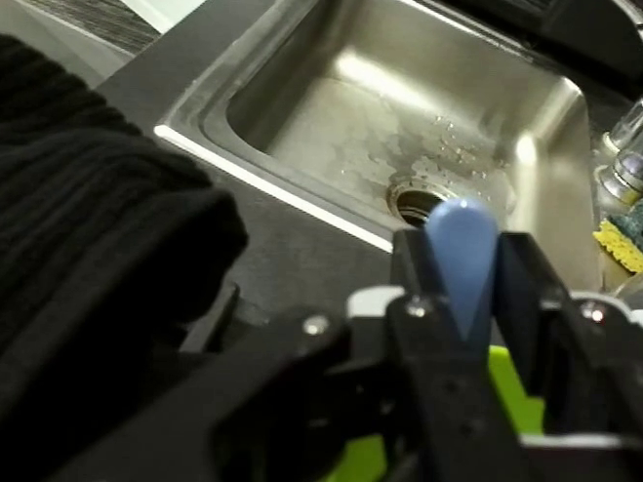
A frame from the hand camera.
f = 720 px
Question: How far is the utensil at 463,233 from me, looking through this camera in centimetres? A rough figure will do.
Answer: 16 cm

Question: From the surface at 461,241, how far is the surface at 501,51 in centimetres? A rough figure will do.
Answer: 85 cm

Question: Can you tell how far the surface at 361,75 is from the camera in centimetres? A rough figure will do.
Answer: 99 cm

Question: The surface at 519,124 — depth in centimetres? A rough figure will do.
Answer: 99 cm

Question: Along the viewing direction, how far away is the surface at 112,140 in centimetres? A rough figure will do.
Answer: 18 cm

